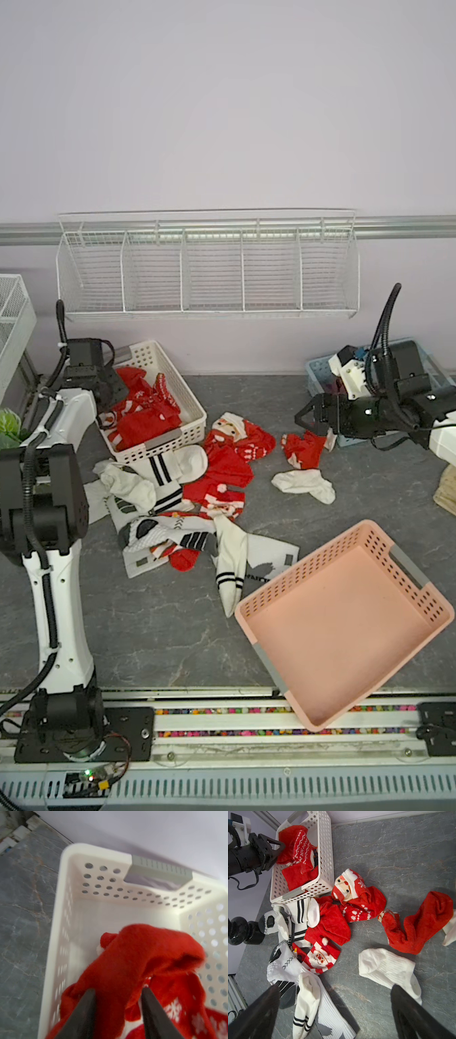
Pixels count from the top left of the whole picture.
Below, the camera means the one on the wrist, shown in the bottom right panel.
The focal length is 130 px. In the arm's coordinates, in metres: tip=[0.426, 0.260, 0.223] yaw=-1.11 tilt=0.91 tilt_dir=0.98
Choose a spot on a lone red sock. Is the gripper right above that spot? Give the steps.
Lone red sock: pixel (424, 923)
Where the gripper would land: (388, 974)
Offset right in the image ≈ 0.070 m
Offset up in the image ≈ 0.078 m
Image right, in the arm's axes = (cos(yaw), sin(yaw)) = (cos(-1.11), sin(-1.11)) = (0.445, -0.896)
Image up, in the arm's axes = (-sin(yaw), cos(yaw)) = (0.896, 0.445)
Move = offset right · image right + offset up · image up = 0.070 · (0.445, -0.896) + 0.078 · (0.896, 0.445) = (0.101, -0.028) m
Goal = tip + move = (0.426, 0.260) + (0.101, -0.028) = (0.527, 0.232) m
Distance to move = √(0.101² + (-0.028)²) = 0.105 m
Lined up (within 0.02 m)? 0.105 ≥ 0.02, so no
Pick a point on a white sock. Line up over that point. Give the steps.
White sock: pixel (386, 967)
Where the gripper would land: (388, 974)
Offset right in the image ≈ -0.002 m
Offset up in the image ≈ 0.011 m
Image right, in the arm's axes = (cos(yaw), sin(yaw)) = (cos(-1.11), sin(-1.11)) = (0.445, -0.896)
Image up, in the arm's axes = (-sin(yaw), cos(yaw)) = (0.896, 0.445)
Move = offset right · image right + offset up · image up = -0.002 · (0.445, -0.896) + 0.011 · (0.896, 0.445) = (0.009, 0.007) m
Goal = tip + move = (0.426, 0.260) + (0.009, 0.007) = (0.435, 0.267) m
Distance to move = √(0.009² + 0.007²) = 0.011 m
Lined up already (within 0.02 m)? 0.011 < 0.02, so yes
